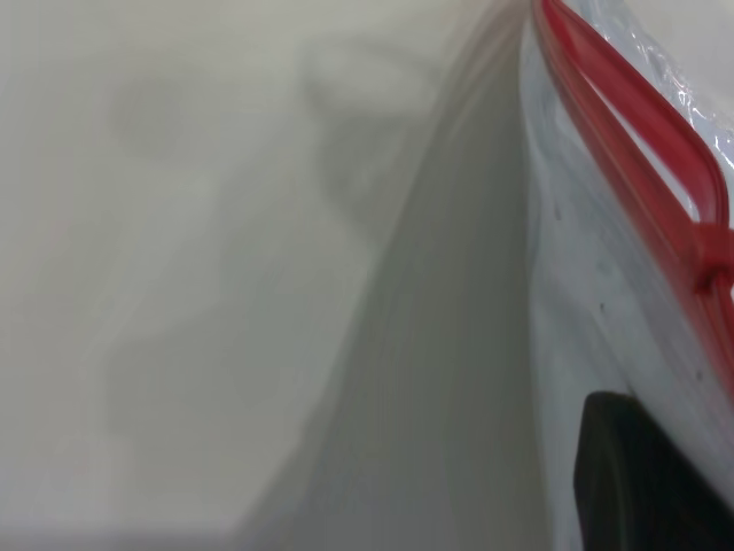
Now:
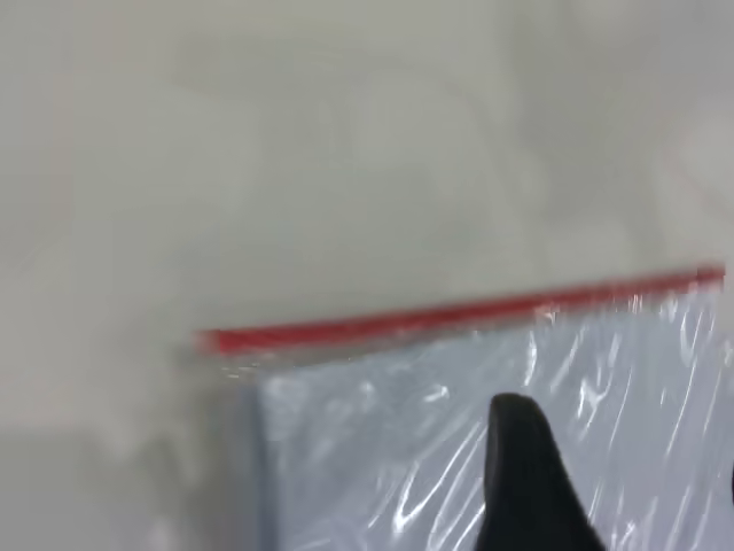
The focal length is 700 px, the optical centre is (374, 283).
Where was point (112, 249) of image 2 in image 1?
[2, 238]
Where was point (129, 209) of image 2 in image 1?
[10, 177]
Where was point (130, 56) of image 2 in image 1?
out of view
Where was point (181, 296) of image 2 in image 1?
[123, 280]
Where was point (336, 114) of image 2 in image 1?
out of view
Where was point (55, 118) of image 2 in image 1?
out of view
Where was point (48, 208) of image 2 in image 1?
out of view
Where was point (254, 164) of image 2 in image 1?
[173, 80]
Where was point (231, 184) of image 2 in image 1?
[149, 112]
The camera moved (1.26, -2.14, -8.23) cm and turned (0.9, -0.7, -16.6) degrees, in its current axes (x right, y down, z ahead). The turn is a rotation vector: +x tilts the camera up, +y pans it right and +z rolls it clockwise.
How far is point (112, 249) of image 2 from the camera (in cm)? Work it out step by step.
Match in image 1: (2, 238)
Lens distortion: small
With the camera's turn undone = (2, 238) rotated by (-0.9, 0.7, 16.6) degrees = (40, 147)
Disparity in y = 147 - 249 = -102 px
Pixels from centre = 147 - 283 = -136 px
Depth = (focal length · move down - pixels from centre · move ahead) / disparity = (700 · (-2.14) - (-136) · (-8.23)) / (-102) = (-1498 - 1119.28) / (-102) = -2617.28 / (-102) = 25.7 cm
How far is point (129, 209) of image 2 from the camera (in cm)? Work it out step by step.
Match in image 1: (10, 177)
Lens distortion: small
With the camera's turn undone = (10, 177) rotated by (-0.9, 0.7, 16.6) degrees = (65, 91)
Disparity in y = 91 - 209 = -118 px
Pixels from centre = 91 - 283 = -192 px
Depth = (focal length · move down - pixels from centre · move ahead) / disparity = (700 · (-2.14) - (-192) · (-8.23)) / (-118) = (-1498 - 1580.16) / (-118) = -3078.16 / (-118) = 26.1 cm
